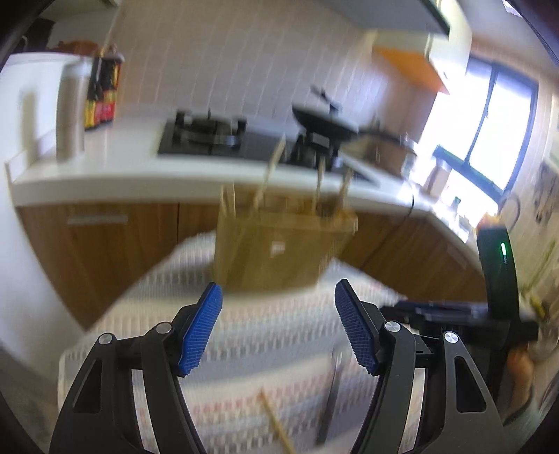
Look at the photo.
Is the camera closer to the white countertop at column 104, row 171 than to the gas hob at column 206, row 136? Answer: yes
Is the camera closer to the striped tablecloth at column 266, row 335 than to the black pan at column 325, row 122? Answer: yes
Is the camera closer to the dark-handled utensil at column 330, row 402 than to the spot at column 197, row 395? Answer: no
